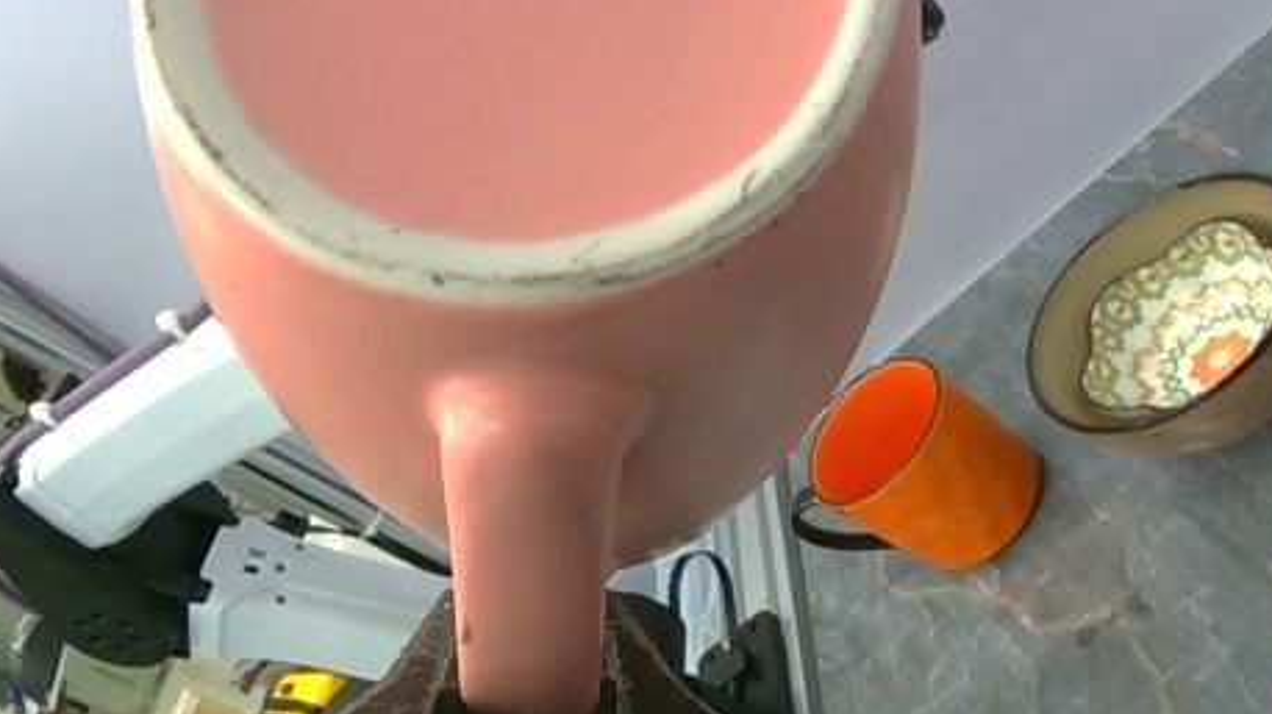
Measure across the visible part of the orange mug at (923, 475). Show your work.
True size ≈ 9.1 cm
Endpoints: (900, 549), (953, 385)
Size in pixels = √((953 − 900)² + (549 − 385)²) = 172 px
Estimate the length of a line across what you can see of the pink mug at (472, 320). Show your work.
True size ≈ 5.6 cm
Endpoints: (223, 320), (867, 320)
Size in pixels = 867 − 223 = 644 px
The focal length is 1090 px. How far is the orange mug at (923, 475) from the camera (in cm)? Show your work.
Distance = focal length × true size / size in pixels = 1090 × 9.1 / 172 = 57.7 cm
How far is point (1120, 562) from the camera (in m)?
0.499
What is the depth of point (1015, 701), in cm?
51.0
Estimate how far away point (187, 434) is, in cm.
46.1
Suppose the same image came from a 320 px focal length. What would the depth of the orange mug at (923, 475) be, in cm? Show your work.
Distance = focal length × true size / size in pixels = 320 × 9.1 / 172 = 16.9 cm
